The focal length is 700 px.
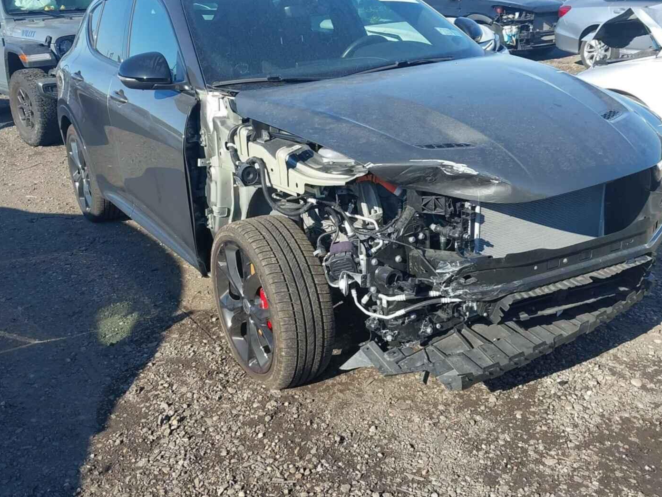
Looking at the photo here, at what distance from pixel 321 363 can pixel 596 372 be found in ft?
4.46

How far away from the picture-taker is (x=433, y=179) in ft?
8.35

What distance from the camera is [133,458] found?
2.96 meters

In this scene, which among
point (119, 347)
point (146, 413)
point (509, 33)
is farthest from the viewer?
point (509, 33)

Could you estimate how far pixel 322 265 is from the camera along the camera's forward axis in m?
3.03

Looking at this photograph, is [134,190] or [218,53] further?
[134,190]

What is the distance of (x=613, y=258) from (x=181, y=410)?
2.04 meters

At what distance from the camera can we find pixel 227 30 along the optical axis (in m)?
3.69

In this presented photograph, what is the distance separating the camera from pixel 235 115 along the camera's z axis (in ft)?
10.9

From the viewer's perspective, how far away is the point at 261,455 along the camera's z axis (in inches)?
116

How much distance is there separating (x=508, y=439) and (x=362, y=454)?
0.62 m

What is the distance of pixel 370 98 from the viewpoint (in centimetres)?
308

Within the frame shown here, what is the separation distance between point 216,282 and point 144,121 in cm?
109

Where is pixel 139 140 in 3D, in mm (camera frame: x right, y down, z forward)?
(-1141, -642, 4109)

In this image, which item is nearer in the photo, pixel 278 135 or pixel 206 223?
pixel 278 135

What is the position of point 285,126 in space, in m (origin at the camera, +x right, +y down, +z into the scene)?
(-0.19, -0.51, 2.88)

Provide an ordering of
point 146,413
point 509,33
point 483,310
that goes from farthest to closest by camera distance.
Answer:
point 509,33 → point 146,413 → point 483,310

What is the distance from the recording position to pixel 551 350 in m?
2.86

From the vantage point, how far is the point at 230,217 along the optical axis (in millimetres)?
3575

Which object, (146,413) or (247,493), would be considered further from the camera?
(146,413)

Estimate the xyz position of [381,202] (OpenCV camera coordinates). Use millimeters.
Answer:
(203, -188, 2820)

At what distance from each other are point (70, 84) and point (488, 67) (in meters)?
3.27

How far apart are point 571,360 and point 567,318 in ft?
1.97
